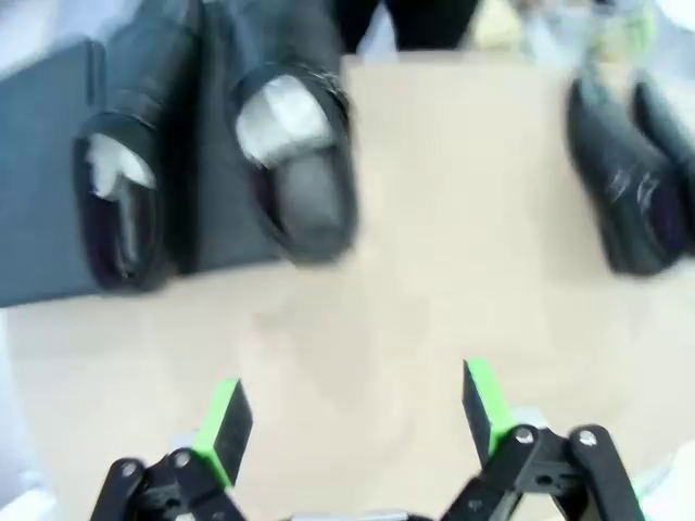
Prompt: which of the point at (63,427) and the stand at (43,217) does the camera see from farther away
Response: The point at (63,427).

